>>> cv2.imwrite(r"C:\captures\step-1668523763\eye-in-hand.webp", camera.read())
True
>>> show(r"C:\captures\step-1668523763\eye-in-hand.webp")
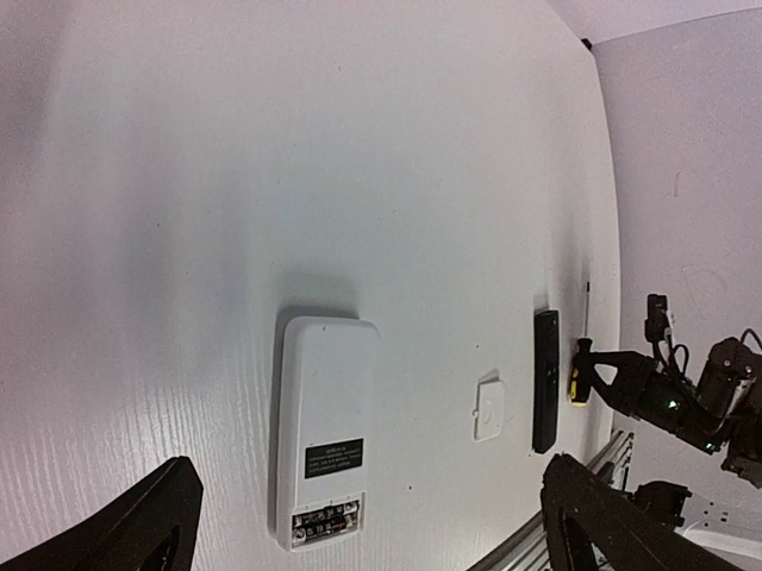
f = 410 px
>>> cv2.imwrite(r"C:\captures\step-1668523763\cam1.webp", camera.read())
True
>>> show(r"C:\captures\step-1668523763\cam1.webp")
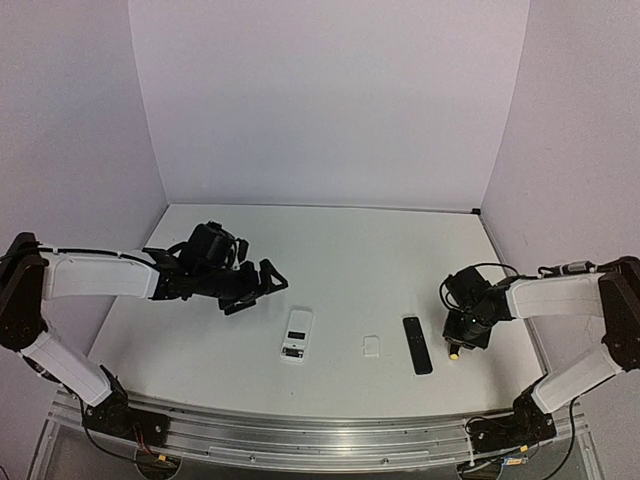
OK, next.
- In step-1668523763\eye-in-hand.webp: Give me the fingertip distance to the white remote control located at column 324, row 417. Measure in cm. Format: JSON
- {"estimate_cm": 10.7}
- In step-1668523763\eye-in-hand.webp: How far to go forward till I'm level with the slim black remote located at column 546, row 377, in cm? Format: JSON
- {"estimate_cm": 23.2}
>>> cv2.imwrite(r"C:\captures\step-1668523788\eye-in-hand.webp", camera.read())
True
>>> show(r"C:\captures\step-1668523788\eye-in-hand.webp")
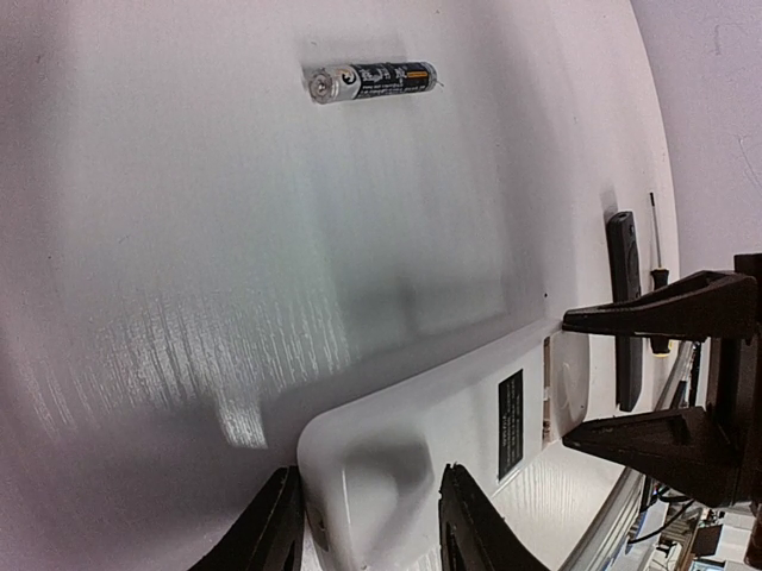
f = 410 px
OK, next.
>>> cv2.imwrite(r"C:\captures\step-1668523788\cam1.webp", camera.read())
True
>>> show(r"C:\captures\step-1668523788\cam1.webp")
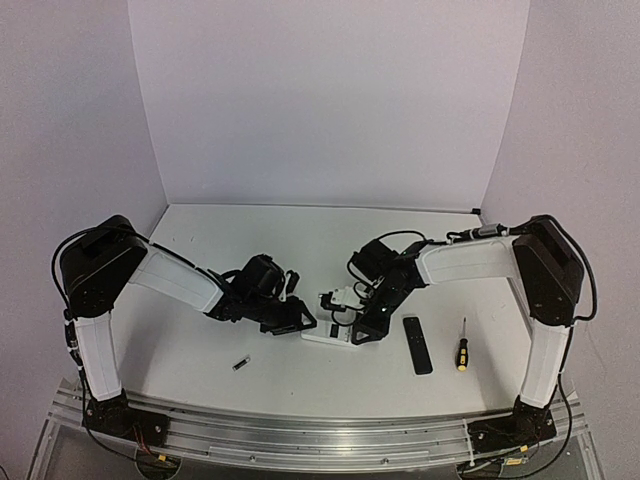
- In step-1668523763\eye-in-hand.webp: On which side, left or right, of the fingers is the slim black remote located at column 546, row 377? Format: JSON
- {"estimate": "right"}
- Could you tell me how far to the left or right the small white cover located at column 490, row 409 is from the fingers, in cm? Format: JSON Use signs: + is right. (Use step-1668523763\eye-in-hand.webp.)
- {"right_cm": 10.0}
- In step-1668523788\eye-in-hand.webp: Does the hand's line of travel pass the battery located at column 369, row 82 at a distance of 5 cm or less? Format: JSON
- {"estimate": false}
